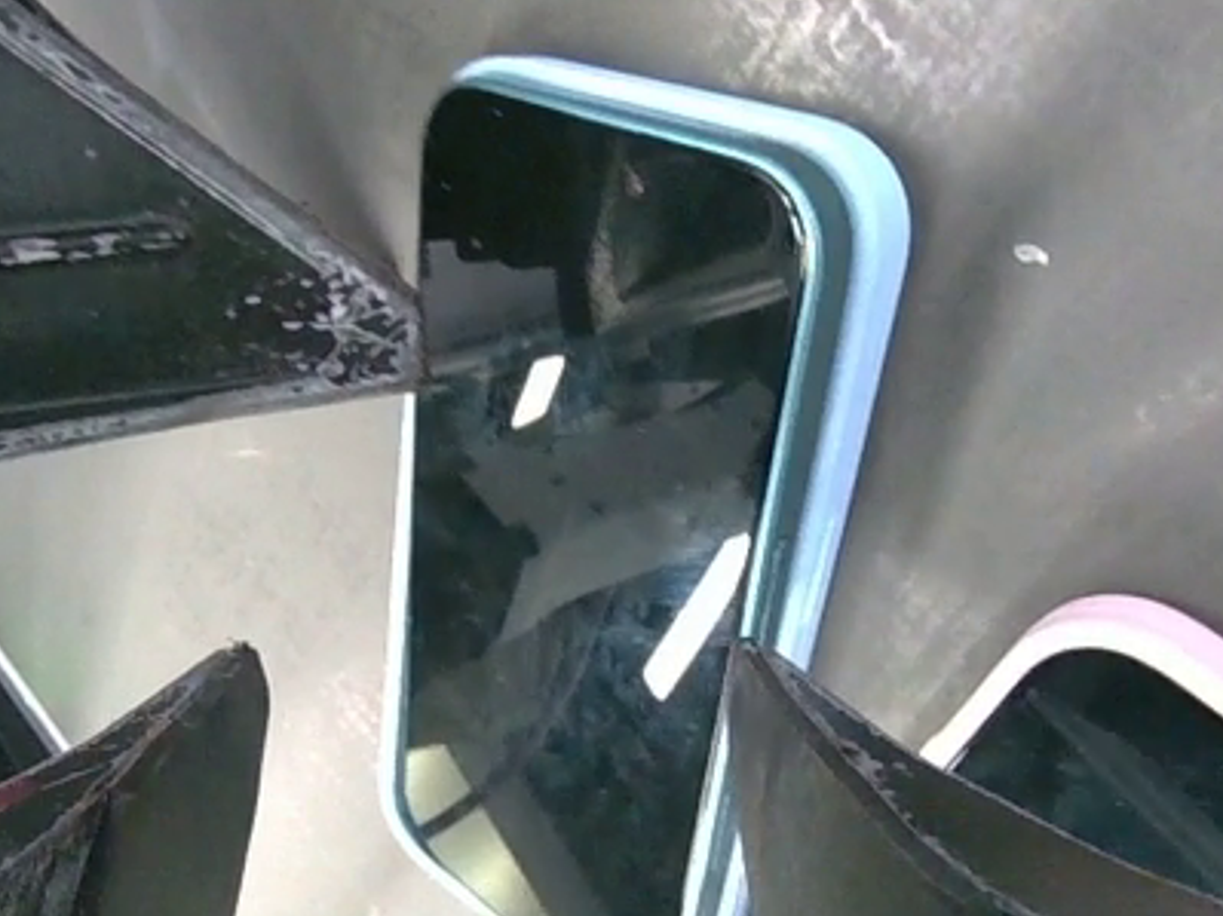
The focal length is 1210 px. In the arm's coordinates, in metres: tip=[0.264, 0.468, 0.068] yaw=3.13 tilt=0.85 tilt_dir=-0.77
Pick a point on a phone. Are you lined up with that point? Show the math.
Phone: pixel (660, 268)
Where the gripper would land, going straight down: (643, 594)
Offset right in the picture ≈ 0.000 m
Offset up in the picture ≈ 0.047 m
Picture right, in the arm's axes = (cos(yaw), sin(yaw)) = (cos(3.13), sin(3.13)) = (-1.000, 0.012)
Picture up, in the arm's axes = (-sin(yaw), cos(yaw)) = (-0.012, -1.000)
Move = offset right × picture right + offset up × picture up = 0.000 × (-1.000, 0.012) + 0.047 × (-0.012, -1.000) = (-0.001, -0.047) m
Goal = tip + move = (0.264, 0.468) + (-0.001, -0.047) = (0.263, 0.421) m
Length of the move = √((-0.001)² + (-0.047)²) = 0.047 m
Lined up (within 0.02 m)? 0.047 ≥ 0.02, so no
